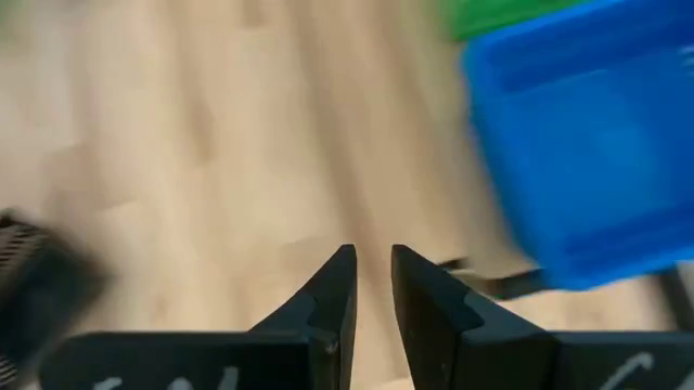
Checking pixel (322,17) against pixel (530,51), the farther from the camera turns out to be pixel (322,17).
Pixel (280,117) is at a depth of 14.8 inches.
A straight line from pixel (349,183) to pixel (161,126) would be 8.5 inches long.
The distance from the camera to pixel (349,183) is 14.3 inches.
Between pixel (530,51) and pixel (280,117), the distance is 10.0 inches.
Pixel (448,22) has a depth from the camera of 8.6 inches.
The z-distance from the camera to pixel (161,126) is 15.0 inches.
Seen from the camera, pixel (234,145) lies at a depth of 14.8 inches.
